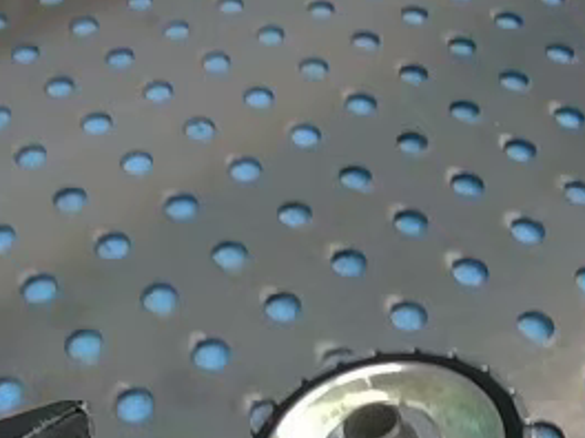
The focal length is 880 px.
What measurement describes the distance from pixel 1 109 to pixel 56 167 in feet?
0.085

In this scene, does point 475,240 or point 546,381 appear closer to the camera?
point 546,381

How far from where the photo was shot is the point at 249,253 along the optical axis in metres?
0.172

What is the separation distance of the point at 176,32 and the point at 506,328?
115 mm

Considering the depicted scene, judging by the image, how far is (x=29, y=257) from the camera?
17.2 cm

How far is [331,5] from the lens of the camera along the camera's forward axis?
226mm

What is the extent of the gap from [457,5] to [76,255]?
0.115 m

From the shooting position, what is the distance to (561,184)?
182mm

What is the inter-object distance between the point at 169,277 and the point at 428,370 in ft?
0.213

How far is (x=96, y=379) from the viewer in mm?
153

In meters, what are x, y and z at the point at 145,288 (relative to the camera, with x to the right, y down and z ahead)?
(-0.028, 0.013, 0.167)

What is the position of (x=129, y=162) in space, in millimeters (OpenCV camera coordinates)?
(-35, -12, 193)

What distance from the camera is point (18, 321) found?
6.38 inches

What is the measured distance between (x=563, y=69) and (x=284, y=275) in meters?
0.088

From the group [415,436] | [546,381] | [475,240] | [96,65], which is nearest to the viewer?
[415,436]

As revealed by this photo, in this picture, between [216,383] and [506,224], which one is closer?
[216,383]

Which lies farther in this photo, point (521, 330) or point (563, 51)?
point (563, 51)

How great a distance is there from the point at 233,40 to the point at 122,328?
0.284 feet

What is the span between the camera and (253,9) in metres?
0.225

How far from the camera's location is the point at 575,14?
8.68 inches

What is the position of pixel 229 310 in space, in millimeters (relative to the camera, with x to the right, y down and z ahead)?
(-12, 17, 163)

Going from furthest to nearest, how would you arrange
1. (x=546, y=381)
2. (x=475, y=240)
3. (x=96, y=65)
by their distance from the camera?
(x=96, y=65) > (x=475, y=240) > (x=546, y=381)

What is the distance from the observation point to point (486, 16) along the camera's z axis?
0.723 ft
